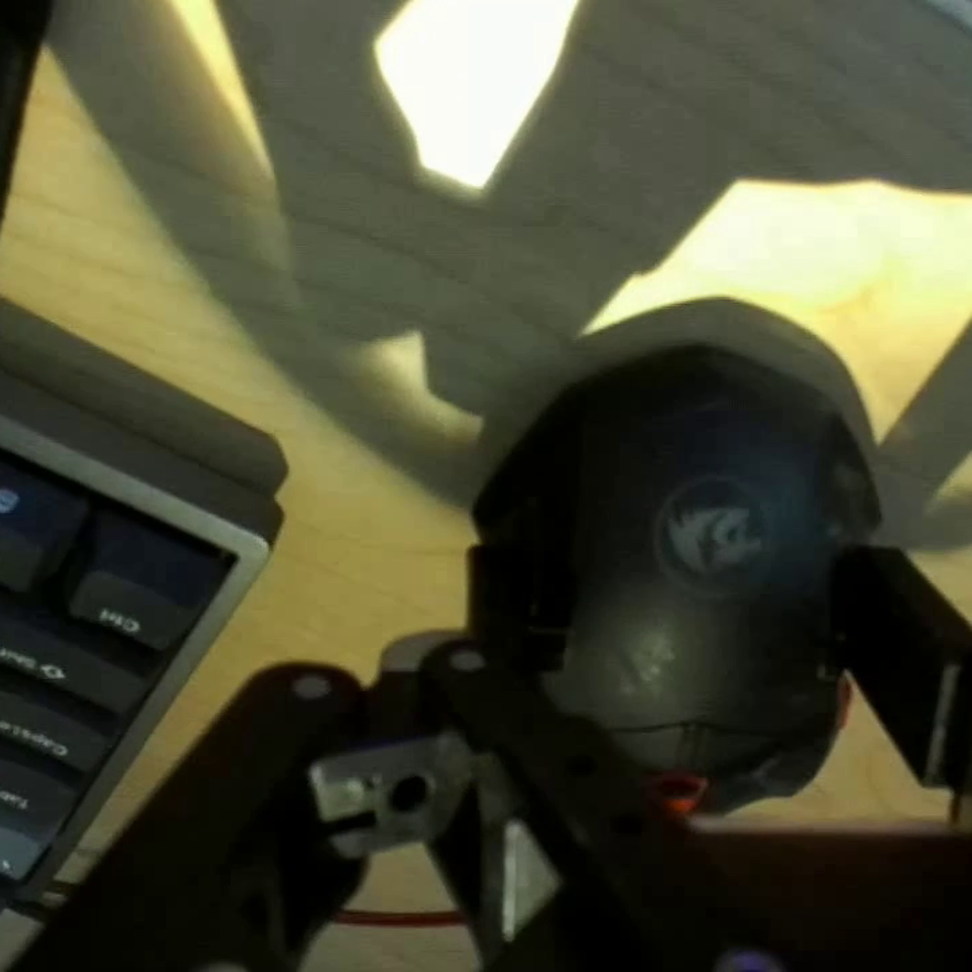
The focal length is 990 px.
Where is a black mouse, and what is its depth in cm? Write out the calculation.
Pixel: (677, 504)
Endpoints: (536, 422), (843, 677)
Apparent span = sqrt((843 - 536)^2 + (677 - 422)^2) = 399 px
Physical span: about 6.2 cm
Distance from the camera = focal length * physical span / apparent span = 990 * 6.2 / 399 = 15.4 cm
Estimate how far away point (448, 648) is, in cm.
12.6
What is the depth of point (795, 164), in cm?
14.3
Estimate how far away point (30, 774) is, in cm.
19.1
